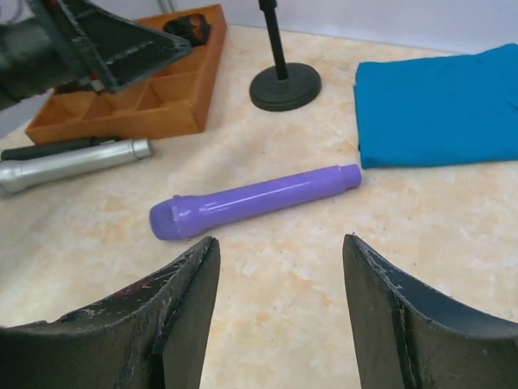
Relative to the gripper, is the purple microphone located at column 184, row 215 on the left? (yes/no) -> Yes.
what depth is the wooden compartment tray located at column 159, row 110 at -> 52.0 centimeters.
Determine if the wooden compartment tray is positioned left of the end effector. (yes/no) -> Yes.
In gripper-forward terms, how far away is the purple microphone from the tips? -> 15.2 centimeters.
